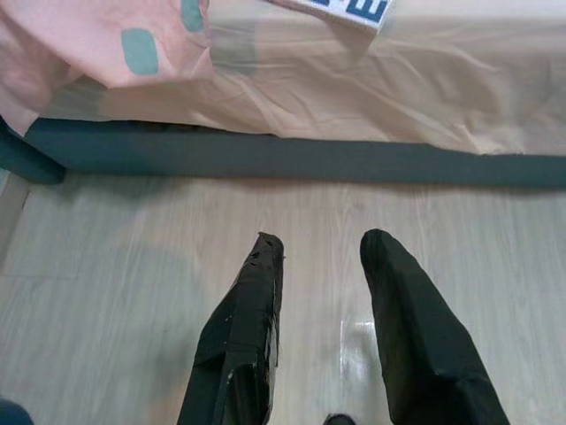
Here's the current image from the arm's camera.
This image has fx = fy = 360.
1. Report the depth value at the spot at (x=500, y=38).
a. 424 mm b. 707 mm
a
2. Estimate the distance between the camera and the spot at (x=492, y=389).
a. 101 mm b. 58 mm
b
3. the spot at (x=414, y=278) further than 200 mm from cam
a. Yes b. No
b
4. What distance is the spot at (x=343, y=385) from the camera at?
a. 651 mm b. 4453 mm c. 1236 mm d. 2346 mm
a
